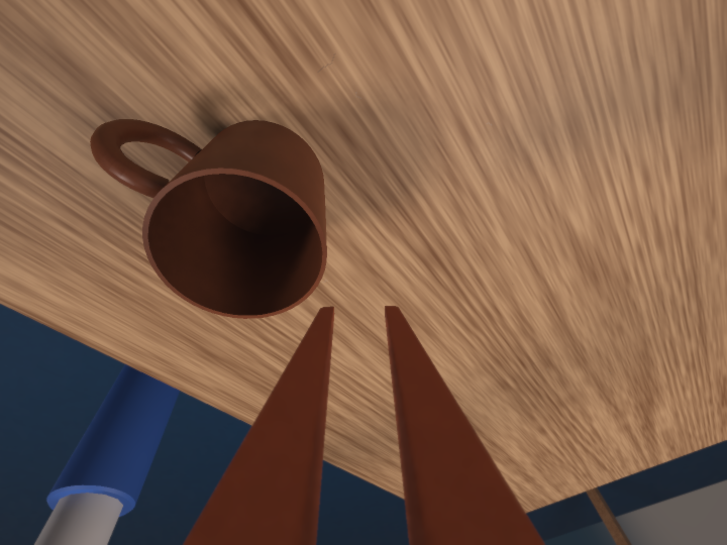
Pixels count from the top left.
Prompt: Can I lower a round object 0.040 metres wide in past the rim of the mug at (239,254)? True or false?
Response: true

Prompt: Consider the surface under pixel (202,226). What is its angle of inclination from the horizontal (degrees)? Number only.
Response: 90

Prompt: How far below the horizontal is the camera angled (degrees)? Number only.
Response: 54

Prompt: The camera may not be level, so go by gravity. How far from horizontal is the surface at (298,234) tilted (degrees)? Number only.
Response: 89

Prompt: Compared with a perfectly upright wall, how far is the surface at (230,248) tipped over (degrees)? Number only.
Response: 0

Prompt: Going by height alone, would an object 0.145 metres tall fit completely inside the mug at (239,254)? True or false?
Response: false

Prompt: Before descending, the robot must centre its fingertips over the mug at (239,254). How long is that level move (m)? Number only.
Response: 0.050

